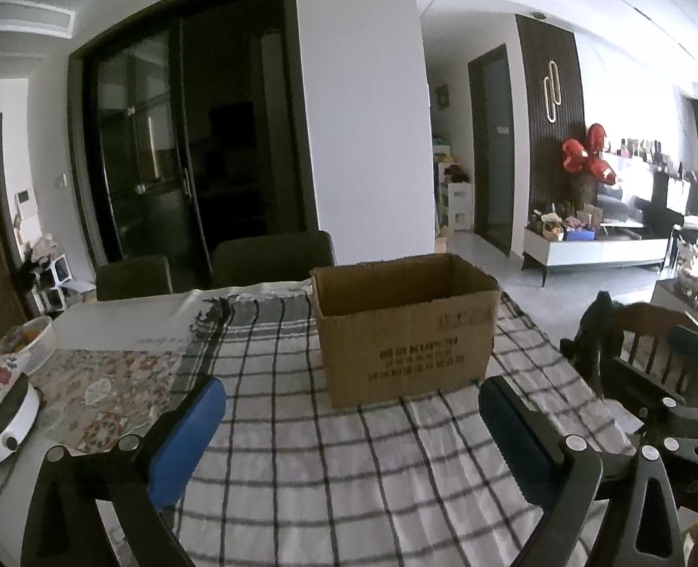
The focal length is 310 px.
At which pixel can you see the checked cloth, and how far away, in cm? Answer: (x=336, y=477), 30 cm
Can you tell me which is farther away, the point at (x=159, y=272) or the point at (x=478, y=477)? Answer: point at (x=159, y=272)
